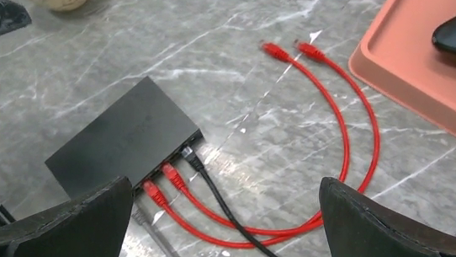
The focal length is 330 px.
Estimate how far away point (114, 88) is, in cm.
43.5
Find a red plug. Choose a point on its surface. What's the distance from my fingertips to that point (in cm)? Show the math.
Where the fingertips would meet: pixel (224, 185), depth ≈ 14.9 cm
Red plug: pixel (171, 173), depth ≈ 37.2 cm
Ahead = object depth − fingertip depth = 37.2 − 14.9 = 22.3 cm
Right of the fingertips ≈ -6.7 cm
Down from the fingertips ≈ 1.4 cm
Distance = √(ahead² + right² + down²) = √(22.3² + (-6.7)² + 1.4²) = 23.3 cm
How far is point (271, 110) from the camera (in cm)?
40.6
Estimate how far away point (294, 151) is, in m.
0.387
